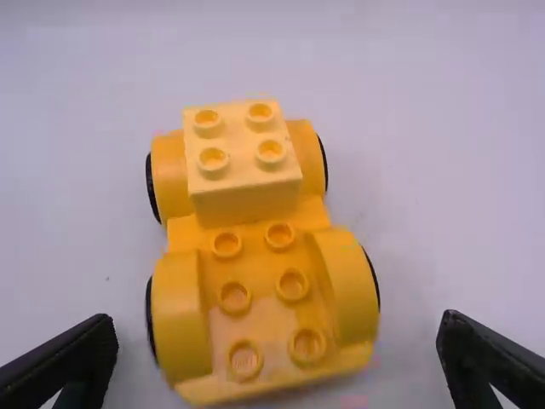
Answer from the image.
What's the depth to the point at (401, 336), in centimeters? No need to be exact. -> 11 centimeters
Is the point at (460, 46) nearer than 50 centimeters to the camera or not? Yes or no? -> yes
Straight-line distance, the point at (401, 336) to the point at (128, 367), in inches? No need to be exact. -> 3 inches
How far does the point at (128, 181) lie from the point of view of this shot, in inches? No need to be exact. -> 6 inches
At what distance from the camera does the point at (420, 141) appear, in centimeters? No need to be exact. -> 16 centimeters
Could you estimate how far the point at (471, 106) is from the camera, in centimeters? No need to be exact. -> 18 centimeters
